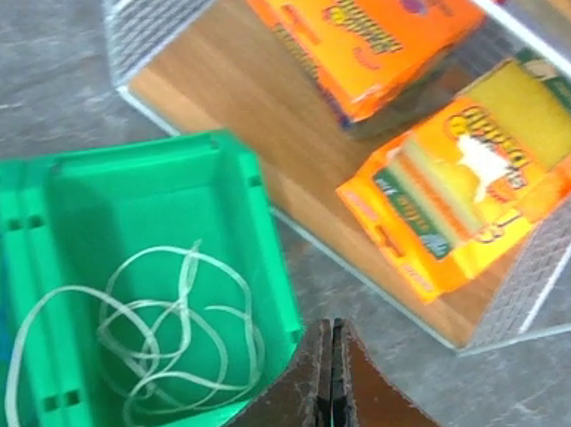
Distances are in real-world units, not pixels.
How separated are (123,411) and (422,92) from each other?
277mm

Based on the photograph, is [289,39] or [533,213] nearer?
[289,39]

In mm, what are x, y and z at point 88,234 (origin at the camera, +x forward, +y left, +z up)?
(372, 122, -14)

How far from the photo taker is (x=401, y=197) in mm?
365

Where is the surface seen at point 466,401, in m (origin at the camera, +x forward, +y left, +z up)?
(0.387, -0.127, -0.132)

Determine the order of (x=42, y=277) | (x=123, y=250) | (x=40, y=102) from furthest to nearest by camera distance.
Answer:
(x=40, y=102), (x=123, y=250), (x=42, y=277)

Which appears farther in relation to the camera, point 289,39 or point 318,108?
point 318,108

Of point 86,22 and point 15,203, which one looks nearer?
point 15,203

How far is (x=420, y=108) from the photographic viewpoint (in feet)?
1.306

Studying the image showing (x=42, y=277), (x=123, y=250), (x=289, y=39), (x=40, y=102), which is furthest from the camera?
(x=40, y=102)

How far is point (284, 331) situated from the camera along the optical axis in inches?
11.83

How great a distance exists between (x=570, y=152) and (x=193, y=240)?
24.5cm

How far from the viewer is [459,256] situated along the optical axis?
361 mm

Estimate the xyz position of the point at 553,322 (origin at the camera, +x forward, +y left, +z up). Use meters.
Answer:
(0.420, -0.206, -0.083)

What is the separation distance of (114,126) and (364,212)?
0.178 meters

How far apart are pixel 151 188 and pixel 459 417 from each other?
0.258 m

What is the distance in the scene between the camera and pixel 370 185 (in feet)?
1.291

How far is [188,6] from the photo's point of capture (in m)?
0.416

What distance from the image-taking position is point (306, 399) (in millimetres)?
92

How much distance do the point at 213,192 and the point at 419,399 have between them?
7.83 inches

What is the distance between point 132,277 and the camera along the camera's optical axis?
371mm

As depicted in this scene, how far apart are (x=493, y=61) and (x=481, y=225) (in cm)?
16.7

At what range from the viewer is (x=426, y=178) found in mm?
345
